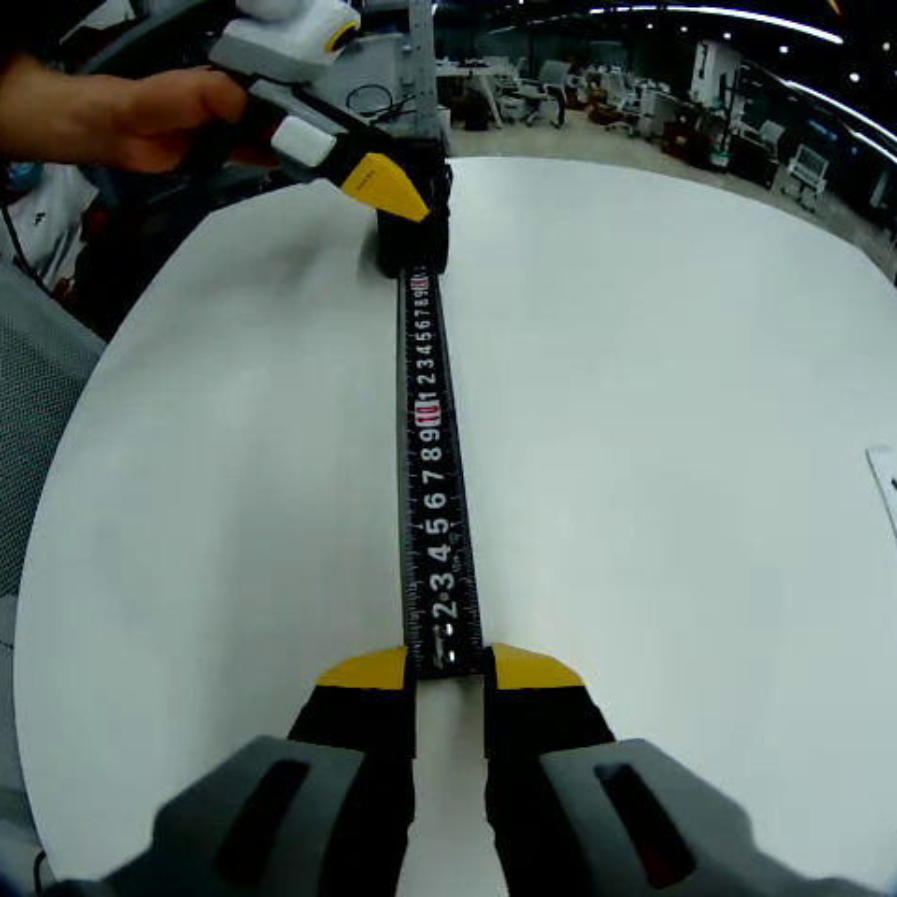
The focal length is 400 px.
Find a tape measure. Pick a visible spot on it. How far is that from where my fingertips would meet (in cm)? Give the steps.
Where the fingertips would meet: at (469, 641), depth ≈ 12.5 cm
Tape measure: at (443, 636), depth ≈ 11.1 cm
Forward = object depth − fingertip depth = 11.1 − 12.5 = -1.4 cm
Right of the fingertips ≈ -0.8 cm
Down from the fingertips ≈ -0.9 cm
Total distance = √(forward² + right² + down²) = √((-1.4)² + (-0.8)² + (-0.9)²) = 1.8 cm
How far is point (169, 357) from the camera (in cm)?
21.4
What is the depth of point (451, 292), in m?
0.225
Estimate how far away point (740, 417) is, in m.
0.173
